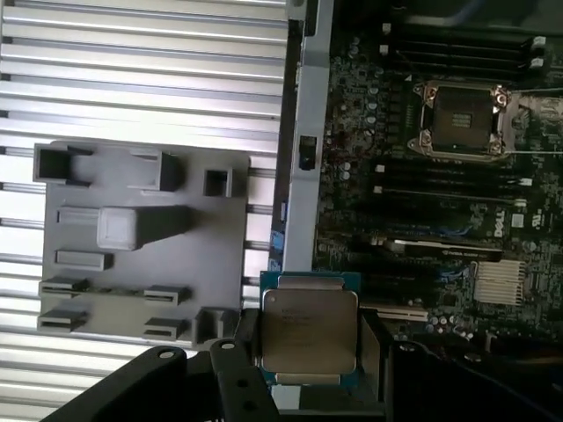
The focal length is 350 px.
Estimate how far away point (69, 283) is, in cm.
35.6
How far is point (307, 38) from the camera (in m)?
0.215
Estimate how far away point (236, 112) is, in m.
0.375
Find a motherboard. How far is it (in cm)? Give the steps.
Pixel: (441, 206)
Edges: (438, 334), (440, 29)
Size in pixels = sqrt((440 - 438)**2 + (334 - 29)**2) = 305 px
Actual size ~ 30.7 cm
Distance = focal length * actual size / size in pixels = 350 * 30.7 / 305 = 35.2 cm
